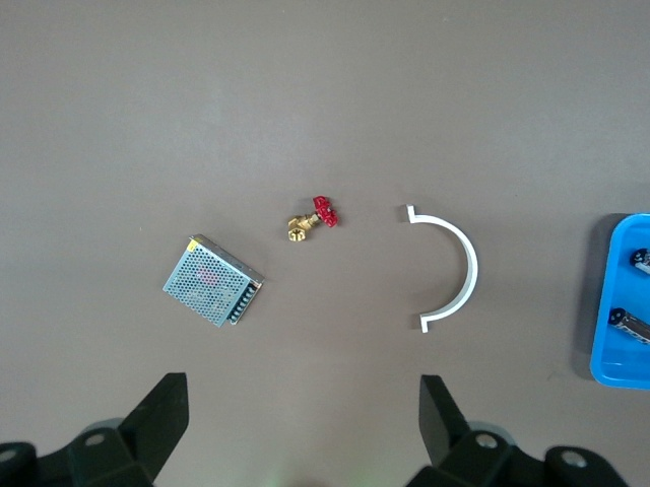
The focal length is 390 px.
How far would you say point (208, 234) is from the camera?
0.64 meters

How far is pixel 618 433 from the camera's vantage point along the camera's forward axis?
0.64 metres

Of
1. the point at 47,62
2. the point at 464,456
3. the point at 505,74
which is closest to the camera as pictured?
the point at 464,456

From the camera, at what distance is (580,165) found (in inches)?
22.35

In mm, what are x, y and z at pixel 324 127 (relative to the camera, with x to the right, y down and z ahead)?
(-6, -181, 589)

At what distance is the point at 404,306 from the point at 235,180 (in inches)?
13.20

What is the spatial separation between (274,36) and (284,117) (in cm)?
11.5

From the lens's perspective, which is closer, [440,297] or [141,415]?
[141,415]

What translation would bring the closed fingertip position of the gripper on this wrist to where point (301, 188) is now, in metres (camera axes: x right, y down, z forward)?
(-0.032, -0.155, 0.445)

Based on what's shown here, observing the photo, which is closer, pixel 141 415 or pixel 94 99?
pixel 141 415

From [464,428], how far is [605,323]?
1.924ft

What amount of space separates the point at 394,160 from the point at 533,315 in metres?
0.33

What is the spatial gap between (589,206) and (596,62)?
20.0cm

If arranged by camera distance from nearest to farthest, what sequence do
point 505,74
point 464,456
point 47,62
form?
point 464,456 < point 505,74 < point 47,62

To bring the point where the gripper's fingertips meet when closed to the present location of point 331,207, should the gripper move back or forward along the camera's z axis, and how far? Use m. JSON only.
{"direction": "forward", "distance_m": 0.446}

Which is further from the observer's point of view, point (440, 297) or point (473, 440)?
point (440, 297)

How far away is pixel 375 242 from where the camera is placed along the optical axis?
0.61 metres

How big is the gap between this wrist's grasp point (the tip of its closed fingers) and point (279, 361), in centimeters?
52.5

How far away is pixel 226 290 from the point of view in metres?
0.62

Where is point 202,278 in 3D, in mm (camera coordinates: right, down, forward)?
(-198, 48, 620)

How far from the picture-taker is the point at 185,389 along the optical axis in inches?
6.00

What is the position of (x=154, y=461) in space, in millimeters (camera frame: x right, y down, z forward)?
(-56, 69, 126)

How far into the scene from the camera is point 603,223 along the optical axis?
58.0 cm

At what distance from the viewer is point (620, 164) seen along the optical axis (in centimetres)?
56.3

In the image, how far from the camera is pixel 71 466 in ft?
0.32

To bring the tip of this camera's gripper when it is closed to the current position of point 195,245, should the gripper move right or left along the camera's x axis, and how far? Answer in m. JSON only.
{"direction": "left", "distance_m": 0.194}

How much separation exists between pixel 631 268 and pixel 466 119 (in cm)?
33.4
